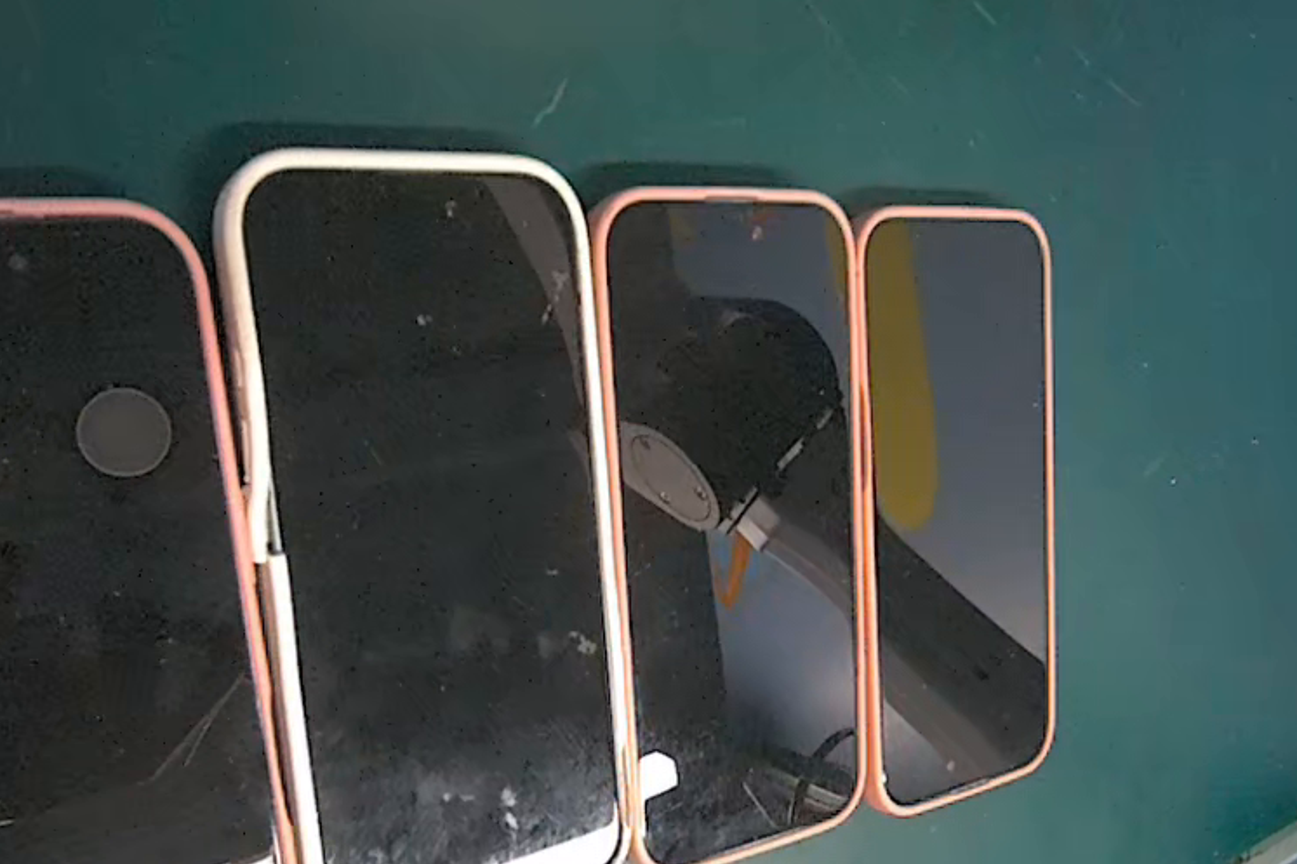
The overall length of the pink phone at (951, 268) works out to 0.154 m.
